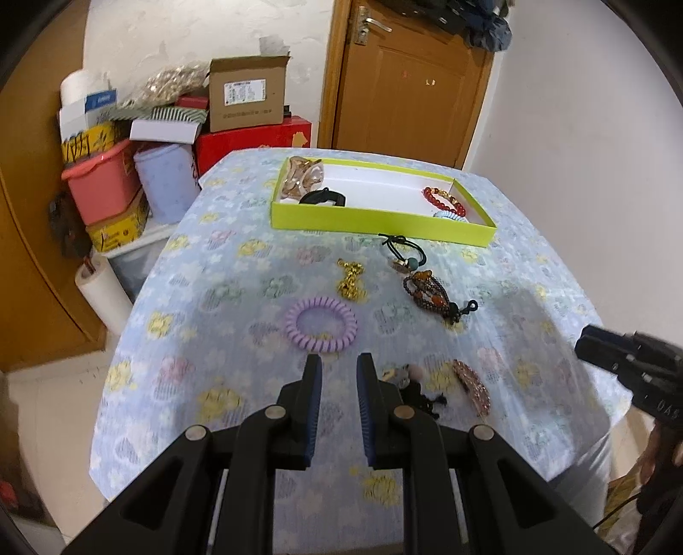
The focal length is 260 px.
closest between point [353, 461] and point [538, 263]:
Point [353, 461]
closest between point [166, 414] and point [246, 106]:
Point [166, 414]
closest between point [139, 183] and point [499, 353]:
Point [499, 353]
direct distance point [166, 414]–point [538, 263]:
47 cm
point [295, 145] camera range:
81 cm
